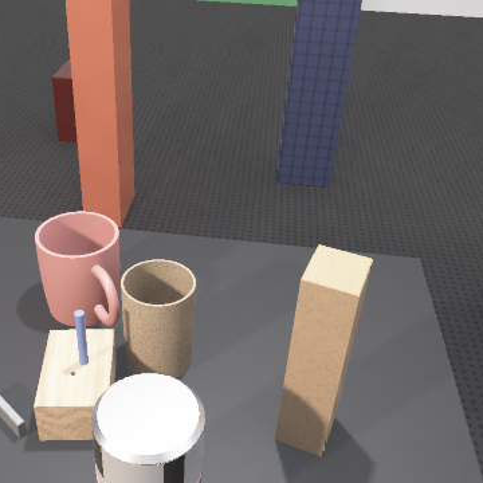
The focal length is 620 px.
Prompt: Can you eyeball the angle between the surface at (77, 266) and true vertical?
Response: 0°

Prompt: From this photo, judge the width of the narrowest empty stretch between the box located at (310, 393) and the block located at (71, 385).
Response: 13.7 centimeters

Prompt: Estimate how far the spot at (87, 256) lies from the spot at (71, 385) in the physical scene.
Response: 12.4 centimeters

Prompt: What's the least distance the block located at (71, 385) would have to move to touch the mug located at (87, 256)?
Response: 1.4 centimeters

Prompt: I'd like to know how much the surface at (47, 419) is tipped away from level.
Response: 90°

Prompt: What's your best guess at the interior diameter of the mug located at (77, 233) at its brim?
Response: 7.4 centimeters

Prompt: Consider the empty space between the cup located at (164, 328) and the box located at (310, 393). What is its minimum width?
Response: 9.8 centimeters

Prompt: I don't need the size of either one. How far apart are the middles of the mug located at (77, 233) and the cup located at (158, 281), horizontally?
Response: 11.2 centimeters

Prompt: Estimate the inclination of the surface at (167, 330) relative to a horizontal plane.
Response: 89°

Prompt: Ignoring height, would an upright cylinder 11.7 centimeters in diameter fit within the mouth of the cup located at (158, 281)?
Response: no

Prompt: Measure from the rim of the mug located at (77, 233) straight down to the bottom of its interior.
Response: 8.8 centimeters

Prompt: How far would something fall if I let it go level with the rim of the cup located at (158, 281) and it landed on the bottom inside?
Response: 9.0 centimeters

